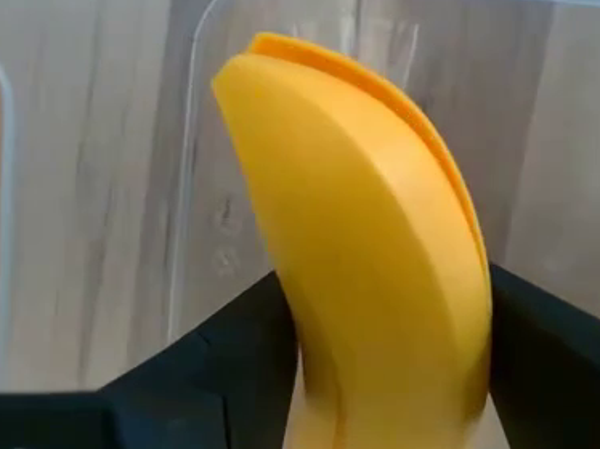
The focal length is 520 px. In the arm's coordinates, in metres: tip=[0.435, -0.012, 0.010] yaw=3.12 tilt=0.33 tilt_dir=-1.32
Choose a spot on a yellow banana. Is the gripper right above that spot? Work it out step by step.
Yellow banana: pixel (364, 180)
Where the gripper would land: (386, 284)
Gap right in the picture ≈ -0.003 m
Gap up in the picture ≈ 0.022 m
Picture right, in the arm's axes = (cos(yaw), sin(yaw)) = (cos(3.12), sin(3.12)) = (-1.000, 0.022)
Picture up, in the arm's axes = (-sin(yaw), cos(yaw)) = (-0.022, -1.000)
Move = gap right · picture right + gap up · picture up = -0.003 · (-1.000, 0.022) + 0.022 · (-0.022, -1.000) = (0.003, -0.022) m
New position = tip + move = (0.435, -0.012) + (0.003, -0.022) = (0.438, -0.034) m
Length of the move = √(0.003² + (-0.022)²) = 0.022 m
Lined up (within 0.02 m)? 0.022 ≥ 0.02, so no
